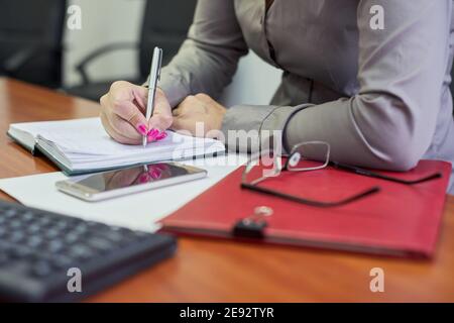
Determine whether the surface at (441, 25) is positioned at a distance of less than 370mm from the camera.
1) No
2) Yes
1
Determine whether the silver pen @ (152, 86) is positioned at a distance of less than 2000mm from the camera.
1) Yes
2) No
1
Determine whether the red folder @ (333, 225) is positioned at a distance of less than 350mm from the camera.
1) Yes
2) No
2
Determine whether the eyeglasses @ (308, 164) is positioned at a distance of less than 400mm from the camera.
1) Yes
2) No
2
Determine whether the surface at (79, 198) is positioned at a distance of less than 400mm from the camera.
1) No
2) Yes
1
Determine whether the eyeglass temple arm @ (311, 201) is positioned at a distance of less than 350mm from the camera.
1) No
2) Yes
1
